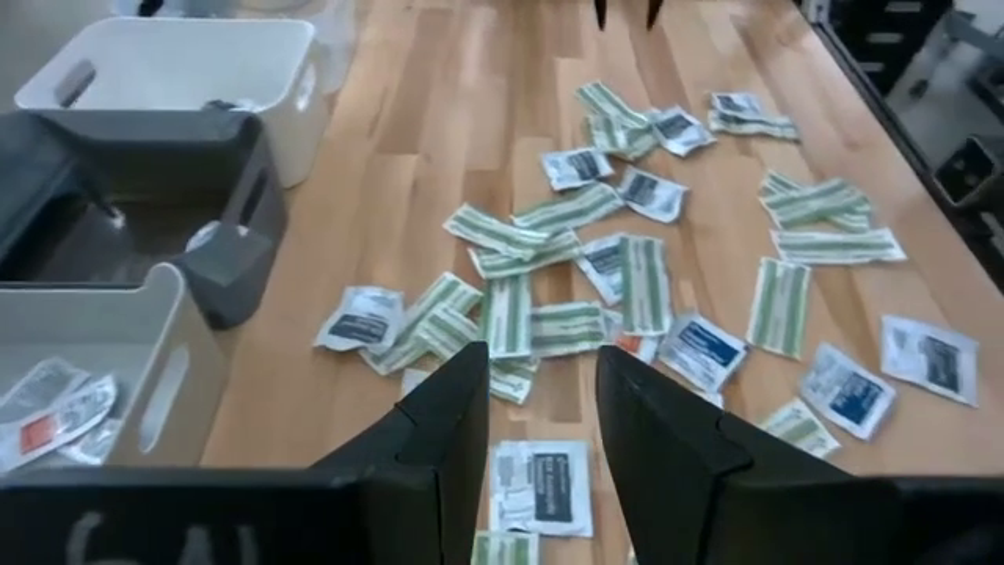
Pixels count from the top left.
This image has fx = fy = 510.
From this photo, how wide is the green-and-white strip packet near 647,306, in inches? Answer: Roughly 1.3 inches.
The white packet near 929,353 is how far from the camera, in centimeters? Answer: Approximately 33.4 centimeters.
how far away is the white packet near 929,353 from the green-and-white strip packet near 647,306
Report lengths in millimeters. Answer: About 187 millimeters apart.
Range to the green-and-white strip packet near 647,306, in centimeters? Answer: Roughly 35.5 centimeters.
